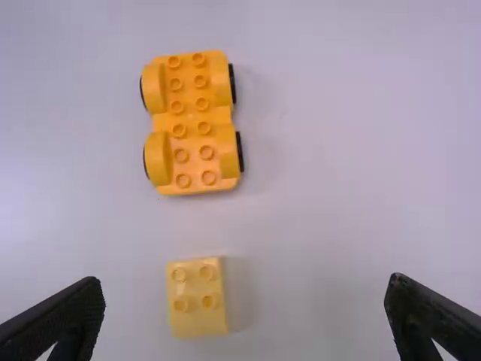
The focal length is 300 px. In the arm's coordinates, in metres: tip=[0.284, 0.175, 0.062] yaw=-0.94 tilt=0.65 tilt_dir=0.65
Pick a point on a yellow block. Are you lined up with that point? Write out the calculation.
Yellow block: at (194, 281)
Where the gripper would land if it went straight down: (246, 267)
Error right in the image ≈ -0.031 m
Error up in the image ≈ -0.007 m
Image right, in the arm's axes = (cos(yaw), sin(yaw)) = (cos(-0.94), sin(-0.94)) = (0.590, -0.808)
Image up, in the arm's axes = (-sin(yaw), cos(yaw)) = (0.808, 0.590)
Move = error right × image right + error up × image up = -0.031 × (0.590, -0.808) + (-0.007) × (0.808, 0.590) = (-0.024, 0.021) m
Goal = tip + move = (0.284, 0.175) + (-0.024, 0.021) = (0.260, 0.196) m
Distance to move = √((-0.024)² + 0.021²) = 0.032 m
Lined up (within 0.02 m)? 0.032 ≥ 0.02, so no
